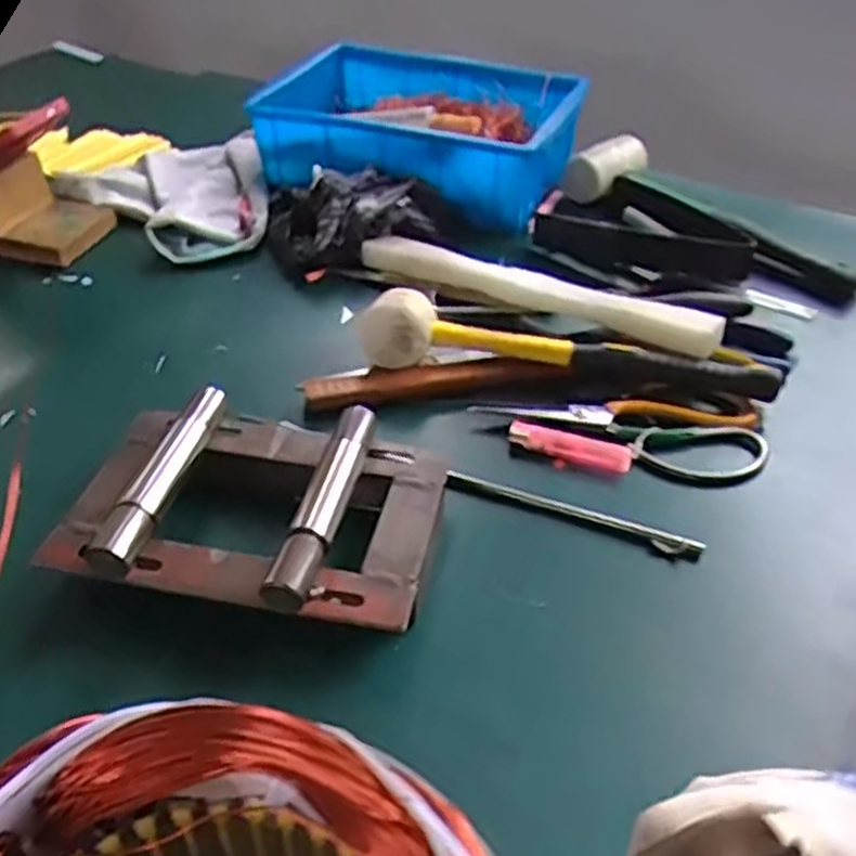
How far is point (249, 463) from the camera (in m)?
0.444
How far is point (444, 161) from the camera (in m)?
0.793
